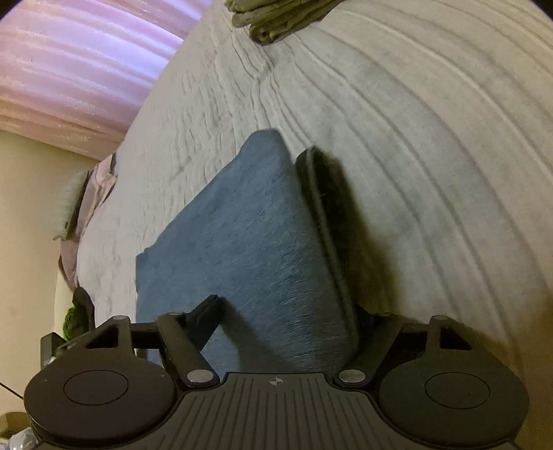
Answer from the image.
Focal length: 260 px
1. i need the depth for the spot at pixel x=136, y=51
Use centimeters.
~115.1cm
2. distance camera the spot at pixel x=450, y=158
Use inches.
~4.2in
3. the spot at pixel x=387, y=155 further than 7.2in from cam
no
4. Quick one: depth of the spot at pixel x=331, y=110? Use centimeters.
~17.3cm
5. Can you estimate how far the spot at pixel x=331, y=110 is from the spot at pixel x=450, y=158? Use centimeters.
~9.9cm
